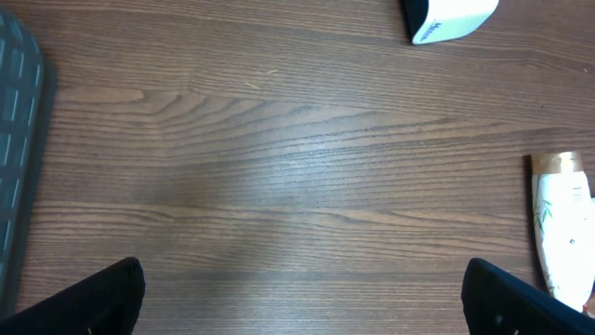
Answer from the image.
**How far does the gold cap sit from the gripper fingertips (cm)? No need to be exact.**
Close to 41cm.

